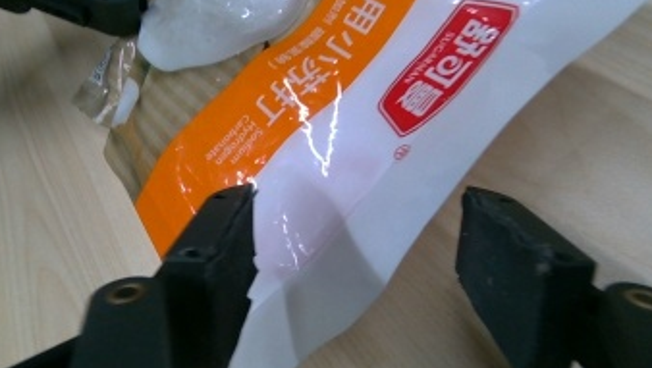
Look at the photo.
How far into the scene is point (618,8), counting from the camera? Use cm.

11.3

How far into the scene is point (382,301), counting from the camera? Use cm.

12.1

How far into the scene is point (190,365), counting from the camera? Use cm.

7.1

How far into the scene is point (87,209), counting from the camera? Use cm.

18.7

